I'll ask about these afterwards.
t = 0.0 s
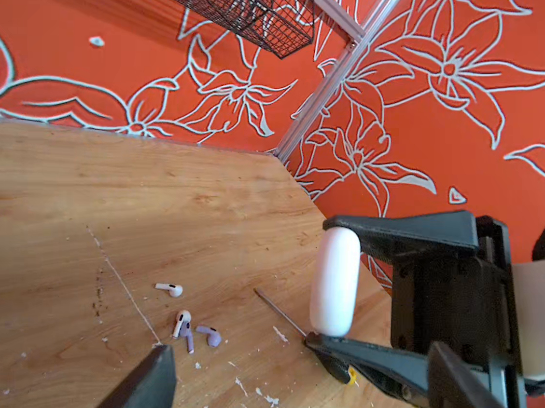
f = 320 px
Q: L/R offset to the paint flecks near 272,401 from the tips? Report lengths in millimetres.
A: left by 29 mm
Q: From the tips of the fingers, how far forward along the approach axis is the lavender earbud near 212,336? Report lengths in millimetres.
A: about 210 mm
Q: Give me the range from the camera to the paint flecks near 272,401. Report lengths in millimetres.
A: about 389 mm
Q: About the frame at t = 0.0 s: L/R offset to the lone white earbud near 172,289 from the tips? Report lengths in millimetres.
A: left by 155 mm
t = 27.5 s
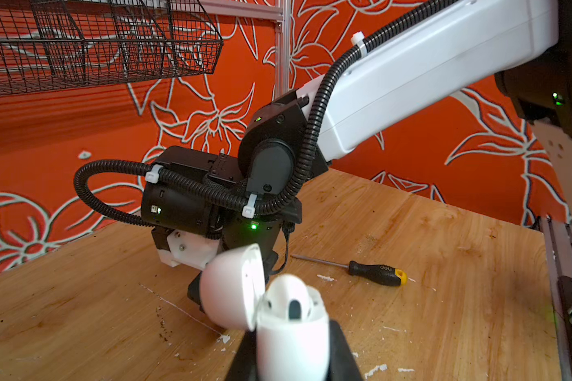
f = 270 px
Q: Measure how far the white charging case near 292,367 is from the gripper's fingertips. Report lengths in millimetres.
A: about 28 mm
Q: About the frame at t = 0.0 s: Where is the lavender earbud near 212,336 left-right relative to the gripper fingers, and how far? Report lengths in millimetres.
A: left by 101 mm
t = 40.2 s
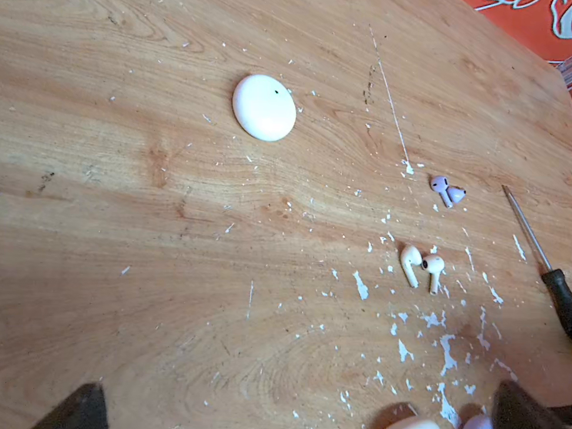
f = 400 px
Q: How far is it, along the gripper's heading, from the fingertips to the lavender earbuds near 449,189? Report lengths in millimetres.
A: about 295 mm
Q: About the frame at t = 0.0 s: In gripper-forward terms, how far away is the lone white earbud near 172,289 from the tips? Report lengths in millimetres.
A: about 244 mm
